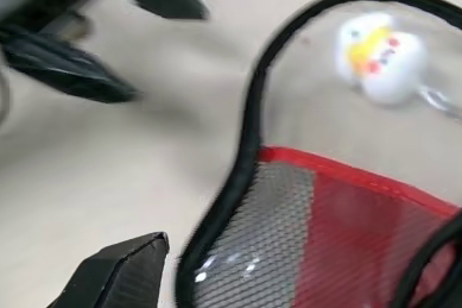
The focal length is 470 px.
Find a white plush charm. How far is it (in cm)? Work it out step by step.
Position in the image: (383, 60)
Endpoints: (340, 29), (421, 84)
Span in the image = √((421 - 340)² + (84 - 29)²) = 98 px
Physical span ≈ 6.9 cm
Depth = focal length · physical span / span in the image = 470 · 6.9 / 98 = 33.1 cm
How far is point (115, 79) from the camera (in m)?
0.228
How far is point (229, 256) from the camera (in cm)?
27.2
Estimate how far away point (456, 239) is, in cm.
24.3
